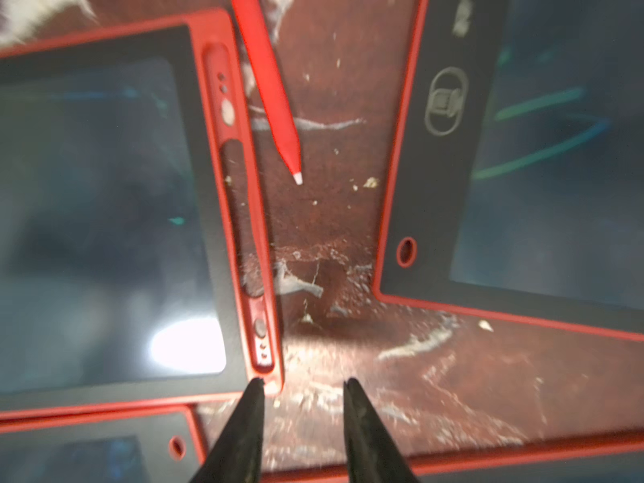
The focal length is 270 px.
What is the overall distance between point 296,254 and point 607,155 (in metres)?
0.12

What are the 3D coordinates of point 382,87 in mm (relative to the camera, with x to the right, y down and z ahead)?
(22, -54, 103)

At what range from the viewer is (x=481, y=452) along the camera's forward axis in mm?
132

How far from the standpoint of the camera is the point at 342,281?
0.12m

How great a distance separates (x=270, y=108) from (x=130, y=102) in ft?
0.18

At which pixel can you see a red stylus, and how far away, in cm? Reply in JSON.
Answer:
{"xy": [269, 83], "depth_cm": 9.9}

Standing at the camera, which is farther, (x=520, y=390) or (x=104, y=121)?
(x=520, y=390)

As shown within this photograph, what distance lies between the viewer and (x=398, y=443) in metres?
0.13

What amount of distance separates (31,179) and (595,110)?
21.5 centimetres

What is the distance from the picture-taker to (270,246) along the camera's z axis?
0.11 meters

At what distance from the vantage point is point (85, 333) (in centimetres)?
11.4

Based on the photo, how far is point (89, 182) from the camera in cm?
10.2

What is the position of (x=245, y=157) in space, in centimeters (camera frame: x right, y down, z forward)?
(-3.1, -3.1, 10.5)

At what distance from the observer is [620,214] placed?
11.1 centimetres

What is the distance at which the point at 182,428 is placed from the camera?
0.408 feet

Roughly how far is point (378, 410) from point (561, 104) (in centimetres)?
13.4

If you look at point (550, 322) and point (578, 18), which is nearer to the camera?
point (578, 18)
